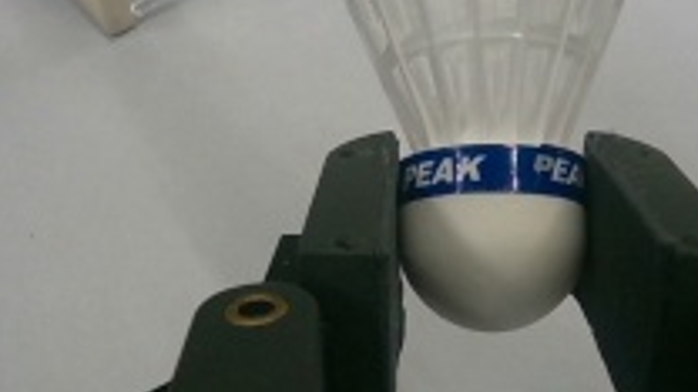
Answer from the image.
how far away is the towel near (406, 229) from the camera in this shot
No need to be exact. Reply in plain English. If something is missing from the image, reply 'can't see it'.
can't see it
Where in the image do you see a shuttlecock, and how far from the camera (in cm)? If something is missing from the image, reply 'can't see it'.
(491, 45), 10cm
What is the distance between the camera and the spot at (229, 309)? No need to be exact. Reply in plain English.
8cm.
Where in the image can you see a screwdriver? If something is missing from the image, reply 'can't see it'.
can't see it
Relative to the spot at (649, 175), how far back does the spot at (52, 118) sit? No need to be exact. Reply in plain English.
Looks like 17cm.
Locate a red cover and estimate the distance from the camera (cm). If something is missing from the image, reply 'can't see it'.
can't see it
